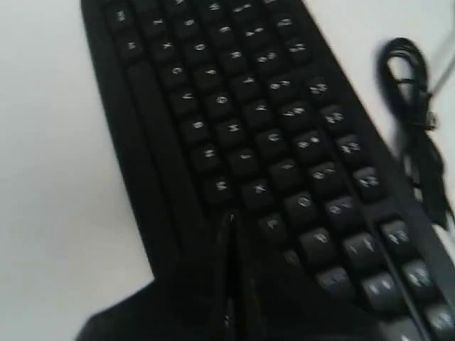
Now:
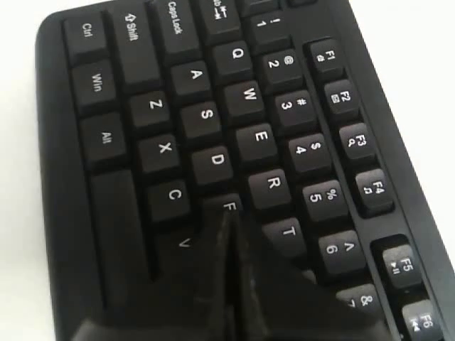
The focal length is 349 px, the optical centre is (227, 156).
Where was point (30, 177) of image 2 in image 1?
[90, 83]
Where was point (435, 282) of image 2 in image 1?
[344, 97]
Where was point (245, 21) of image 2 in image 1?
out of view
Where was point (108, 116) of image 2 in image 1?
[133, 32]
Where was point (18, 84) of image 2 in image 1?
[75, 30]
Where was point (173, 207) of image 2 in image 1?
[178, 77]
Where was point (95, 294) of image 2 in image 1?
[138, 132]
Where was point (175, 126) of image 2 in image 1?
[175, 33]
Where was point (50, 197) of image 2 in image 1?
[104, 85]
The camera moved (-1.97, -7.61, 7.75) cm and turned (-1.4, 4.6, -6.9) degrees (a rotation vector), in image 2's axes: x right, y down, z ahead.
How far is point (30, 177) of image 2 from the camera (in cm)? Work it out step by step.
Same point in image 1: (90, 83)
Lens distortion: small
With the camera's turn undone = (90, 83) rotated by (1.4, -4.6, 6.9) degrees = (67, 53)
Disparity in y = 53 - 177 = -124 px
Pixels from centre = 53 - 156 = -103 px
Depth = (focal length × move down - pixels from centre × move ahead) / disparity = (349 × (-7.61) - (-103) × 7.75) / (-124) = (-2655.89 - (-798.25)) / (-124) = -1857.64 / (-124) = 15.0 cm
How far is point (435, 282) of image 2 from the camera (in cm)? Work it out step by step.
Same point in image 1: (344, 97)
Lens distortion: small
With the camera's turn undone = (344, 97) rotated by (1.4, -4.6, 6.9) degrees = (321, 102)
Disparity in y = 102 - 282 = -180 px
Pixels from centre = 102 - 156 = -54 px
Depth = (focal length × move down - pixels from centre × move ahead) / disparity = (349 × (-7.61) - (-54) × 7.75) / (-180) = (-2655.89 - (-418.5)) / (-180) = -2237.39 / (-180) = 12.4 cm
